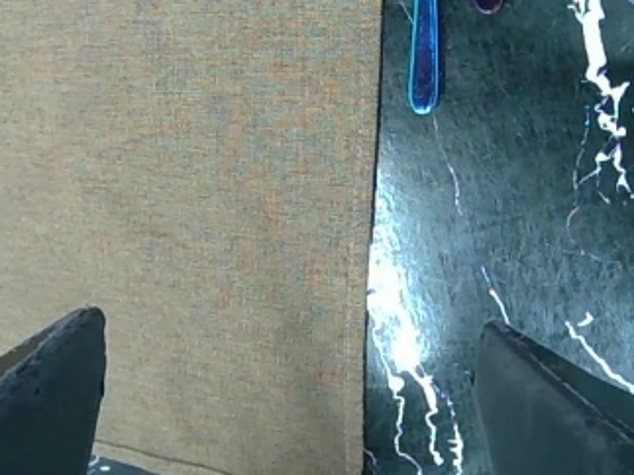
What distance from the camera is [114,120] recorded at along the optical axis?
371mm

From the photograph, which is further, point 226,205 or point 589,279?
point 226,205

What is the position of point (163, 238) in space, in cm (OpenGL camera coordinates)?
(-7.5, -0.1, -37.6)

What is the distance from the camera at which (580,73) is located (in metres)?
0.281

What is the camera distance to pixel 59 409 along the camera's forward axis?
4.80 inches

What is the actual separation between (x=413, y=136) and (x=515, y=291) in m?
0.074

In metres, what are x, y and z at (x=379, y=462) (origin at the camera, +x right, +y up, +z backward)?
(0.029, -0.103, -0.355)

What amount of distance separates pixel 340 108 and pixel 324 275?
7.4cm

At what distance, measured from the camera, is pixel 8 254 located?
1.389ft

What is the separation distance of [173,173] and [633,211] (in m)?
0.201

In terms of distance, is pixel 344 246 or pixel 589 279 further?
pixel 344 246

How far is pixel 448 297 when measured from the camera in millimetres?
322

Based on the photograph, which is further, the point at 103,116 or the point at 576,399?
the point at 103,116

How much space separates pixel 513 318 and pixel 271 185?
0.118 metres

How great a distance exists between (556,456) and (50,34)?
0.343 metres

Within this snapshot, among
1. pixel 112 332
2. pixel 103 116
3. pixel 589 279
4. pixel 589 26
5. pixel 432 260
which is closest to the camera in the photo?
pixel 589 26

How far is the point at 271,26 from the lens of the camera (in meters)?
0.326

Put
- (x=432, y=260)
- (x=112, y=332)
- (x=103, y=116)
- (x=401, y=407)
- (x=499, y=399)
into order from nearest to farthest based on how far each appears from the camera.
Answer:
1. (x=499, y=399)
2. (x=432, y=260)
3. (x=401, y=407)
4. (x=103, y=116)
5. (x=112, y=332)

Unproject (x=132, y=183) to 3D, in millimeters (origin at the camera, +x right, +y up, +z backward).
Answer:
(-91, 27, -375)

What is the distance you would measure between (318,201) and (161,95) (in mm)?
91

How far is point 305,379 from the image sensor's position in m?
0.361

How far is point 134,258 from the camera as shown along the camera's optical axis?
387mm

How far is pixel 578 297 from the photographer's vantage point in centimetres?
30.0
